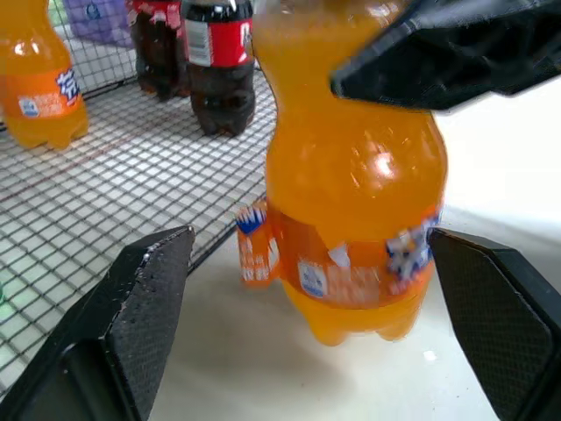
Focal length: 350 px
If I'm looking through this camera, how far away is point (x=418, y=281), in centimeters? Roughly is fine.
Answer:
12 centimeters
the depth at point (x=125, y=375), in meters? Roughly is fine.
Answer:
0.06 meters
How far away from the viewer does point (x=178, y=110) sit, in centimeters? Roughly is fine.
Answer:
37 centimeters
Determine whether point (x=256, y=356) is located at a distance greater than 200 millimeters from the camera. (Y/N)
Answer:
N
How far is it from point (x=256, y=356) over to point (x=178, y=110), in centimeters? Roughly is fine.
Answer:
29 centimeters
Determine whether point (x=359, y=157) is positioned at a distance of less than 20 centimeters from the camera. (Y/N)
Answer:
Y
